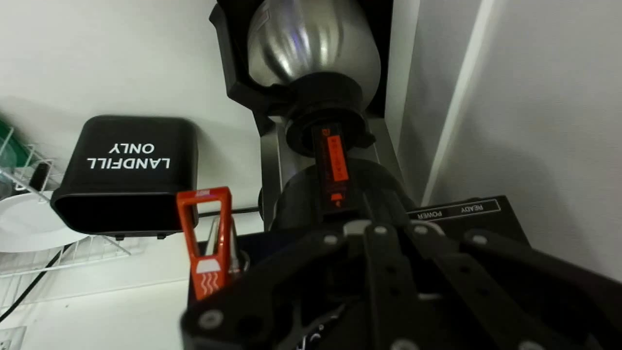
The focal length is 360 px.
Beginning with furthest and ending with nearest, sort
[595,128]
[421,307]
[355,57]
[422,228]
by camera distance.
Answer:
[355,57] > [595,128] > [422,228] > [421,307]

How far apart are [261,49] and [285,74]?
0.045 meters

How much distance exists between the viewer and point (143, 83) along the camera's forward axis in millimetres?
540

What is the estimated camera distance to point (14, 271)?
33.40 inches

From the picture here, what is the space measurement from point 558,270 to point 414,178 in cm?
57.9

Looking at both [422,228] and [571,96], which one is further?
[571,96]

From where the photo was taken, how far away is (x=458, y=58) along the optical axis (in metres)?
0.395

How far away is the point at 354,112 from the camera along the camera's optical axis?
0.384m

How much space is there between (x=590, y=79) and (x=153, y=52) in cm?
49.8

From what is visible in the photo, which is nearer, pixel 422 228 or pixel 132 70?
pixel 422 228

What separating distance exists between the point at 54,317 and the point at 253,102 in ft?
2.598

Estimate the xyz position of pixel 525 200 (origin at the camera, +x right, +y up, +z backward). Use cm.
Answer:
(20.0, -2.3, -33.6)

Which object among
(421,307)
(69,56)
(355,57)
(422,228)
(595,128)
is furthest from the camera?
(69,56)

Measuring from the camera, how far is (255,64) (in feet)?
1.384

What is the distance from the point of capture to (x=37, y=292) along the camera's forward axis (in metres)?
0.835

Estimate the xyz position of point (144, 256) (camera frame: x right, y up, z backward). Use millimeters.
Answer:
(-407, -195, -860)

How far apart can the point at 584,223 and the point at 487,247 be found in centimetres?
20.8

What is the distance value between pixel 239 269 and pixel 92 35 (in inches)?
17.22

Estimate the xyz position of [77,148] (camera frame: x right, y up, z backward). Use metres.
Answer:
(-0.352, 0.042, -0.534)

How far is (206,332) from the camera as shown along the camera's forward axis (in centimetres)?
8.2

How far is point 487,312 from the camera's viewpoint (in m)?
0.080

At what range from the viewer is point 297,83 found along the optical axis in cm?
39.3

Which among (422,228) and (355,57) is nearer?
(422,228)
